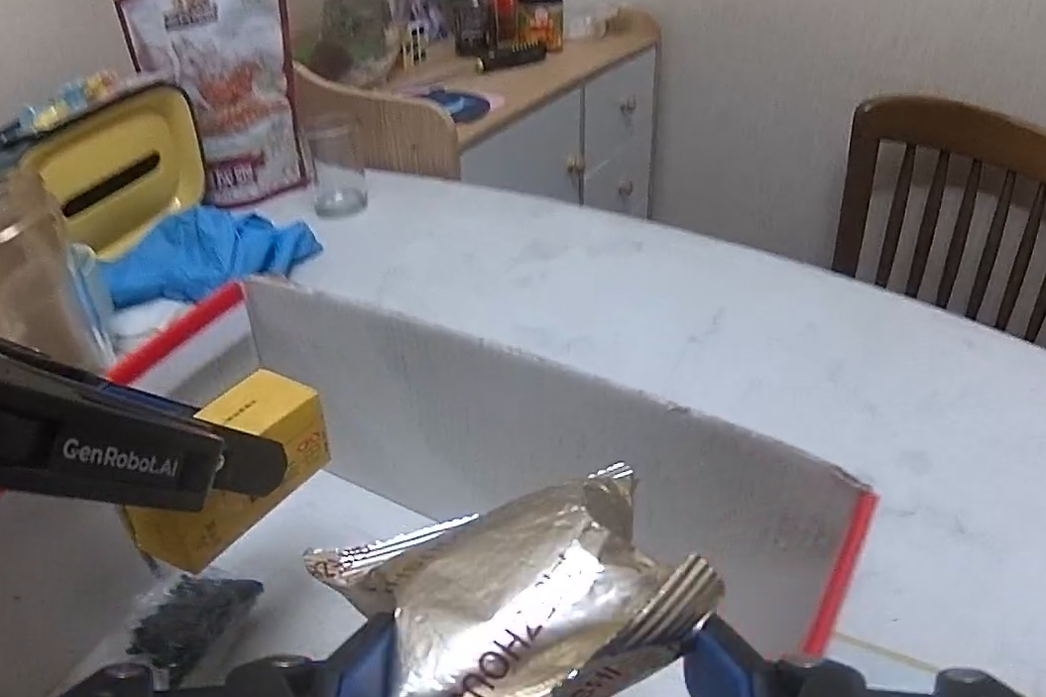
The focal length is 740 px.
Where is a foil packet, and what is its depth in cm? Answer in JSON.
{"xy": [529, 609], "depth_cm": 13.0}
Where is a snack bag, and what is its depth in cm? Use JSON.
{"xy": [210, 27], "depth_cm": 50.1}
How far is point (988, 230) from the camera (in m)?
0.930
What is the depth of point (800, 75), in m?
0.962
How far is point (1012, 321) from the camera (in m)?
0.980
